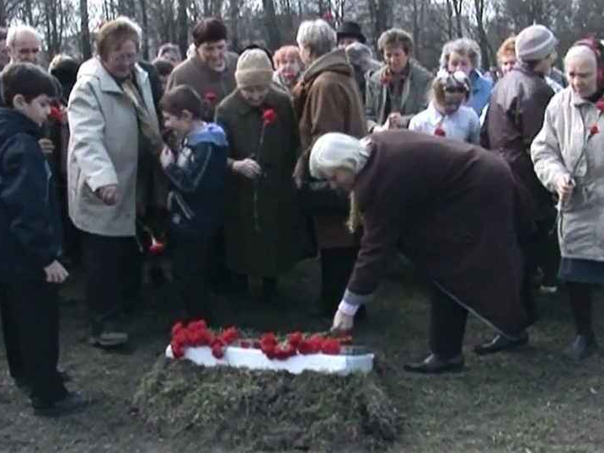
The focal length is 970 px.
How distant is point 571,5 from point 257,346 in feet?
144

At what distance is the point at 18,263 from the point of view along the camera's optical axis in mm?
4751

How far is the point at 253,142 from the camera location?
21.0 feet

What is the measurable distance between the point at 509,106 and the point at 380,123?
4.48 ft

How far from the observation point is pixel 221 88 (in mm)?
6902

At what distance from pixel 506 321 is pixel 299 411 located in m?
1.33

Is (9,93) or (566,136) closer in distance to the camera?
(9,93)

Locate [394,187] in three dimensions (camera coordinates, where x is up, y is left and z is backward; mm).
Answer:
(199, -470, -4910)

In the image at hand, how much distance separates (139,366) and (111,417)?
776 mm

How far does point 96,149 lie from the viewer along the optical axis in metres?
5.70

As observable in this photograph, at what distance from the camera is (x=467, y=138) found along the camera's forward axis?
654cm

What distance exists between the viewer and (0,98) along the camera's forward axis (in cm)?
628

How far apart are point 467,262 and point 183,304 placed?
2.20 m

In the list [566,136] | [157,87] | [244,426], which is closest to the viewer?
[244,426]

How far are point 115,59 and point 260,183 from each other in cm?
128

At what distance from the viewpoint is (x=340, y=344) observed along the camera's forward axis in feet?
16.2

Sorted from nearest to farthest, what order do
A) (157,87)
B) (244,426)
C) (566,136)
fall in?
(244,426) < (566,136) < (157,87)

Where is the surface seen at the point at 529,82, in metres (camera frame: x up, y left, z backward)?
(0.93, -1.46, -6.23)

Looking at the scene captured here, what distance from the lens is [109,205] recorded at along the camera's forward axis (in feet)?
19.3

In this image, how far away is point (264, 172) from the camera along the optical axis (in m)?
6.46

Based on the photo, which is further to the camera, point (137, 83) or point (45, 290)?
point (137, 83)

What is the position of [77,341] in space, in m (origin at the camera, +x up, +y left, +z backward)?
(-0.75, 1.45, -6.27)

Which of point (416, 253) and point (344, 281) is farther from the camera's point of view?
point (344, 281)
